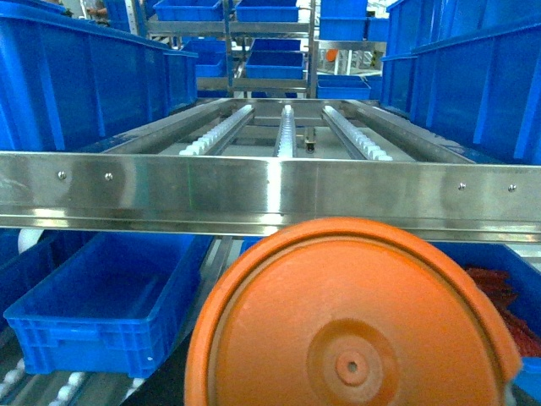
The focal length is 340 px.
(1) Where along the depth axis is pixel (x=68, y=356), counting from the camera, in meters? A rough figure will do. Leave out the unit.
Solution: 0.74
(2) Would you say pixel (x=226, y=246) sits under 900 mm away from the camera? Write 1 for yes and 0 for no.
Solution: 0
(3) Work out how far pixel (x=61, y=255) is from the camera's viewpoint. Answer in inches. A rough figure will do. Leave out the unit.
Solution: 44
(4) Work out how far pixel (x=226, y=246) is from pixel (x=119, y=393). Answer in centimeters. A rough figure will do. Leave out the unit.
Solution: 64
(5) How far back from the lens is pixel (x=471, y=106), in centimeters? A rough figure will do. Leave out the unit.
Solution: 52
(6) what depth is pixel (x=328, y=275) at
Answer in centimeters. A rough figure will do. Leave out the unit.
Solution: 8
